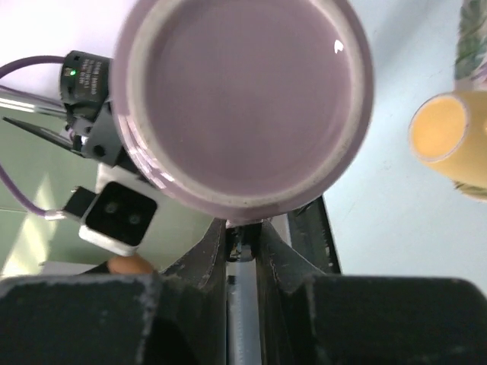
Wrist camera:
gripper needs to avoid the yellow mug — move left or right?
A: left B: right
-> A
Is the hand placed to the left of the leaf-print tray at [470, 62]?
A: Yes B: No
-> A
Starting from the yellow mug, which way in the image do you go to reach the leaf-print tray at [470, 62]: up or down?
A: up B: down
-> A
